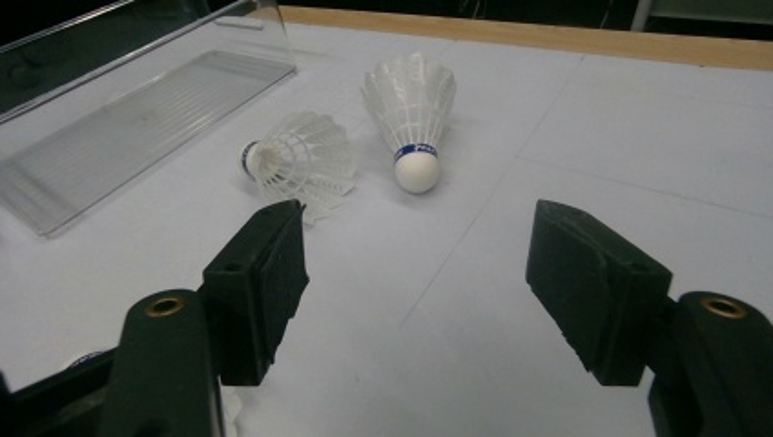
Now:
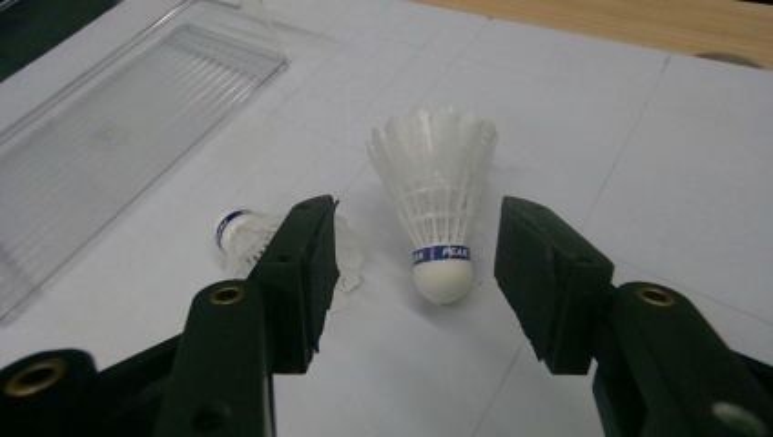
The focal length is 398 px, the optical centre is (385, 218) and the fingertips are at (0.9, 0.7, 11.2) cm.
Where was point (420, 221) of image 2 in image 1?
[399, 130]
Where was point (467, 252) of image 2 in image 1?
[435, 151]
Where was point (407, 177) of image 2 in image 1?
[390, 100]
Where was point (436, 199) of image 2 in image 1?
[411, 112]
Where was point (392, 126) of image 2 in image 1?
[380, 67]
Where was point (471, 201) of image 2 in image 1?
[437, 120]
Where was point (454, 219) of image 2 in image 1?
[425, 127]
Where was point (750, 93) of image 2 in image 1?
[642, 72]
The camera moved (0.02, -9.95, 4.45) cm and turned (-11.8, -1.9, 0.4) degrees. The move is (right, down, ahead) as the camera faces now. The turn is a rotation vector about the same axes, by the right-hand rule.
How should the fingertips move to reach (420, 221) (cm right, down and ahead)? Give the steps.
Same point in image 1: (399, 130)
Lens distortion: small
With the camera's turn undone = (399, 130) rotated by (11.8, 1.9, -0.4) degrees = (413, 38)
Disparity in y = 38 - 221 = -183 px
Pixels from centre = 38 - 218 = -180 px
Depth = (focal length * move down - pixels from centre * move ahead) / disparity = (398 * (-9.95) - (-180) * 4.45) / (-183) = (-3960.1 - (-801)) / (-183) = -3159.1 / (-183) = 17.3 cm
Right of the camera = (x - centre x) * depth / focal length = (420 - 385) * 17.3 / 398 = 1.5 cm
Down from the camera = (y - centre y) * depth / focal length = (221 - 218) * 17.3 / 398 = 0.1 cm
Offset = (right, down, depth) - fingertips = (1.5, 0.1, 17.3) - (0.9, 0.7, 11.2) = (0.6, -0.6, 6.1) cm
Would the fingertips close on that exact spot? no
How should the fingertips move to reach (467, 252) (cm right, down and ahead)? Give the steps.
Same point in image 1: (435, 151)
Lens distortion: small
With the camera's turn undone = (435, 151) rotated by (11.8, 1.9, -0.4) degrees = (451, 61)
Disparity in y = 61 - 252 = -191 px
Pixels from centre = 61 - 218 = -157 px
Depth = (focal length * move down - pixels from centre * move ahead) / disparity = (398 * (-9.95) - (-157) * 4.45) / (-191) = (-3960.1 - (-698.65)) / (-191) = -3261.45 / (-191) = 17.1 cm
Right of the camera = (x - centre x) * depth / focal length = (467 - 385) * 17.1 / 398 = 3.5 cm
Down from the camera = (y - centre y) * depth / focal length = (252 - 218) * 17.1 / 398 = 1.5 cm
Offset = (right, down, depth) - fingertips = (3.5, 1.5, 17.1) - (0.9, 0.7, 11.2) = (2.6, 0.8, 5.9) cm
Would the fingertips close on that exact spot? no
